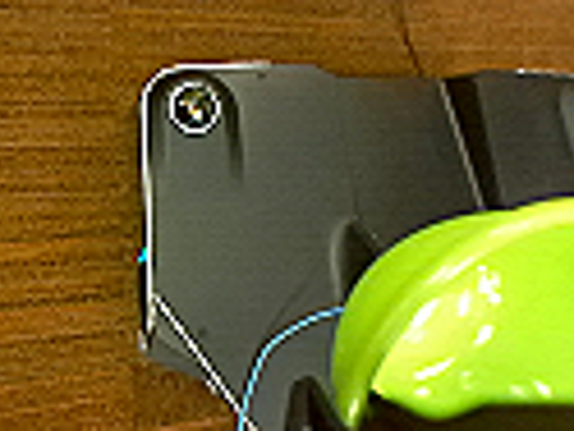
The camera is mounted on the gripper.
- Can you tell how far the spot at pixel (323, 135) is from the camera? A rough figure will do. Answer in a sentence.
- The camera sees the spot at pixel (323, 135) at a depth of 0.48 m.
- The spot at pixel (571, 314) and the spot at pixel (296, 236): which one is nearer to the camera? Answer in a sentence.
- Looking at the spot at pixel (571, 314) and the spot at pixel (296, 236), what sits nearer the lens is the spot at pixel (571, 314).
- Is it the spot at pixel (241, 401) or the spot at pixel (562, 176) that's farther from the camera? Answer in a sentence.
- Ranking the spot at pixel (241, 401) and the spot at pixel (562, 176) by depth, the farther comes out as the spot at pixel (562, 176).
